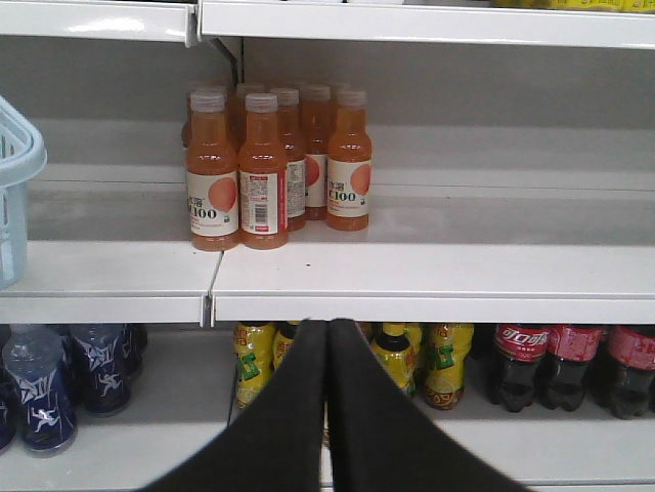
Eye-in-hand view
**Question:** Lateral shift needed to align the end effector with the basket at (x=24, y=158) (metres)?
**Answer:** left: 0.233m

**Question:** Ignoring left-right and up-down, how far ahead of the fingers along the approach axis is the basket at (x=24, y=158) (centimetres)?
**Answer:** roughly 29.4cm

